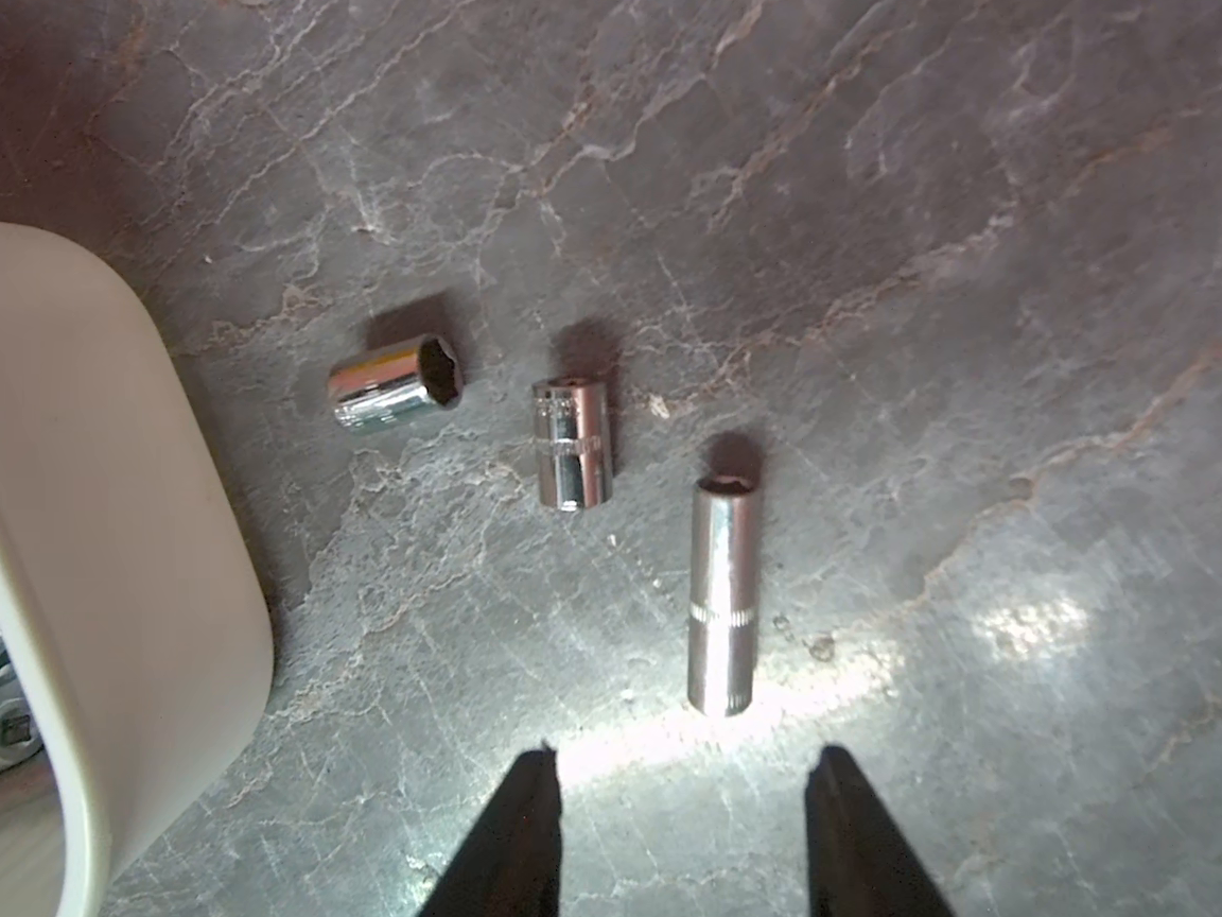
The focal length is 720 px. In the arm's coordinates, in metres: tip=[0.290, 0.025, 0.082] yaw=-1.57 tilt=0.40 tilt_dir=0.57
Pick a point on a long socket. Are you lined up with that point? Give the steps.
Long socket: at (721, 597)
Going straight down, the gripper lands at: (740, 602)
Gap right in the picture ≈ -0.004 m
Gap up in the picture ≈ 0.002 m
Picture right, in the arm's axes = (cos(yaw), sin(yaw)) = (cos(-1.57), sin(-1.57)) = (0.001, -1.000)
Picture up, in the arm's axes = (-sin(yaw), cos(yaw)) = (1.000, 0.001)
Move = gap right × picture right + gap up × picture up = -0.004 × (0.001, -1.000) + 0.002 × (1.000, 0.001) = (0.002, 0.004) m
Target = tip + move = (0.290, 0.025) + (0.002, 0.004) = (0.292, 0.029) m
Distance to move = √(0.002² + 0.004²) = 0.004 m
Lined up (within 0.02 m)? 0.004 < 0.02, so yes
